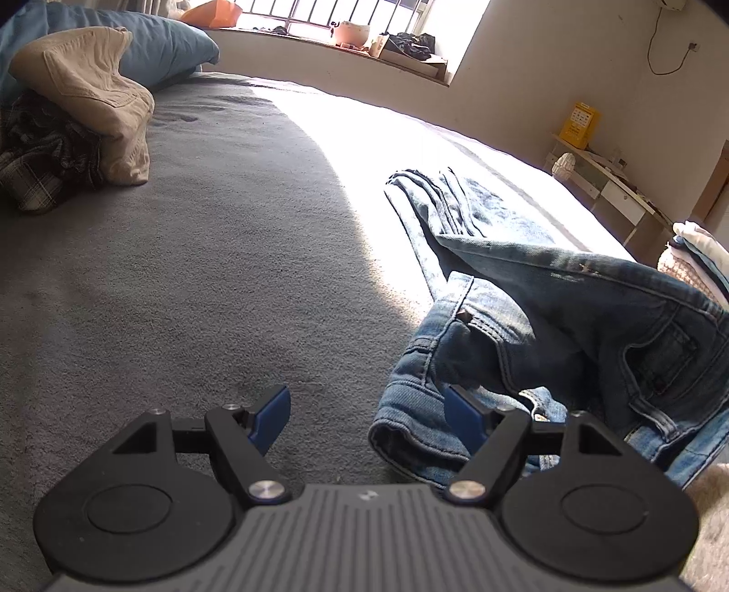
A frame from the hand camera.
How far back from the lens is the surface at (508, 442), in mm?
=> 76 mm
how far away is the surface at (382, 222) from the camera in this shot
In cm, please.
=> 34.0 cm
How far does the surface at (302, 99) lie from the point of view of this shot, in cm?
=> 65.2 cm
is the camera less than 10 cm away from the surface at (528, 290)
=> No
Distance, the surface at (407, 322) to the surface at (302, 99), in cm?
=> 65.9 cm
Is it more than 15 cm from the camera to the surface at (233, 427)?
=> No
